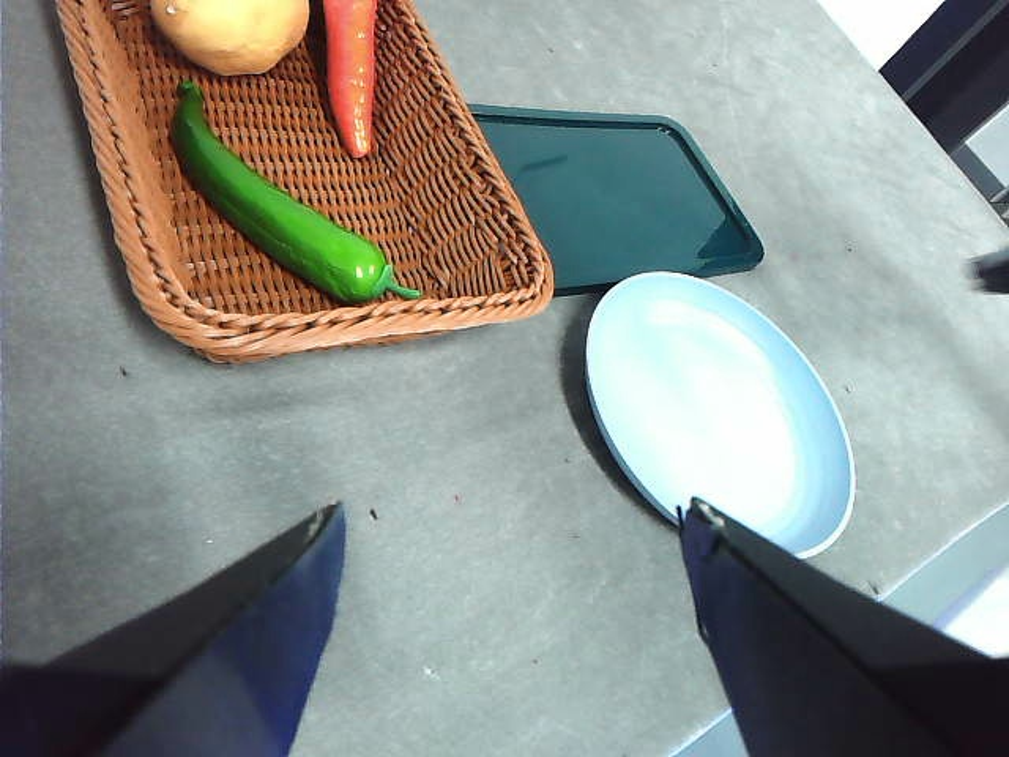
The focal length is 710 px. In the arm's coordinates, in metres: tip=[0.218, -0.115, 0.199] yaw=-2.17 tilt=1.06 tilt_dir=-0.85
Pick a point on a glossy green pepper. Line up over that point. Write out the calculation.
Glossy green pepper: pixel (284, 221)
Going straight down, the gripper lands at: (312, 733)
Offset right in the image ≈ -0.059 m
Offset up in the image ≈ 0.207 m
Image right, in the arm's axes = (cos(yaw), sin(yaw)) = (cos(-2.17), sin(-2.17)) = (-0.564, -0.826)
Image up, in the arm's axes = (-sin(yaw), cos(yaw)) = (0.826, -0.564)
Move = offset right × image right + offset up × image up = -0.059 × (-0.564, -0.826) + 0.207 × (0.826, -0.564) = (0.204, -0.068) m
Target = tip + move = (0.218, -0.115) + (0.204, -0.068) = (0.422, -0.183) m
Distance to move = √(0.204² + (-0.068)²) = 0.215 m
Lined up already (within 0.02 m)? 0.215 ≥ 0.02, so no
